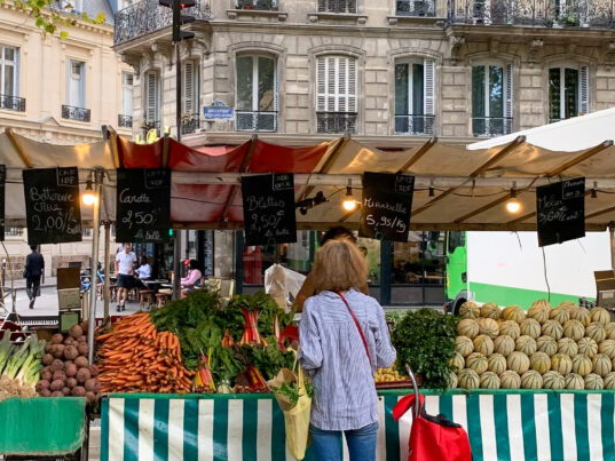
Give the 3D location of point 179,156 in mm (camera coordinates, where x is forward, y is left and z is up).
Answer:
(5561, 1004, 583)

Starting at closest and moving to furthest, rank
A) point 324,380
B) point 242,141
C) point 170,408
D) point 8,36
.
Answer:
point 324,380, point 170,408, point 242,141, point 8,36

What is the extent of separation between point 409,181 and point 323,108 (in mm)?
16118

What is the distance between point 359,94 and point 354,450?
1863 cm

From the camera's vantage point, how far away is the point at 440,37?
22209 mm

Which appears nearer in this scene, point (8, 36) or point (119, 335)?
point (119, 335)

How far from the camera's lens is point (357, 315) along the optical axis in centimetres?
428

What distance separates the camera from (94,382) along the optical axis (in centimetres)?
511

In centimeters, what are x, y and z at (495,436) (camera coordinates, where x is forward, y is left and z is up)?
(531, -140, -154)

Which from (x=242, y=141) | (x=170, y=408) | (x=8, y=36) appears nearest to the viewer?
(x=170, y=408)

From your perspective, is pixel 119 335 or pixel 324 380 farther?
pixel 119 335

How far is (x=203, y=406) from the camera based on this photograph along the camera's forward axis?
5.11m

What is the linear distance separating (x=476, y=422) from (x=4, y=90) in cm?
2888

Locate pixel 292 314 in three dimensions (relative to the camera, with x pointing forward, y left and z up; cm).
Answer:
(621, 13, -73)

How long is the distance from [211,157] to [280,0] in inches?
690

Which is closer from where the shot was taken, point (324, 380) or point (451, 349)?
point (324, 380)

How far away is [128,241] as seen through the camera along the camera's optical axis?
18.9ft

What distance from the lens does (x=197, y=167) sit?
19.2 ft

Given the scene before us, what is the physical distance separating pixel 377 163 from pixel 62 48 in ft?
95.9

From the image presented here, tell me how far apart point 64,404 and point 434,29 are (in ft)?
64.2

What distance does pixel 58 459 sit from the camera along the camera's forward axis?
16.8ft

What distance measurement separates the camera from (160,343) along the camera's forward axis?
17.6ft

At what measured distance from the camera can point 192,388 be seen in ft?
17.1
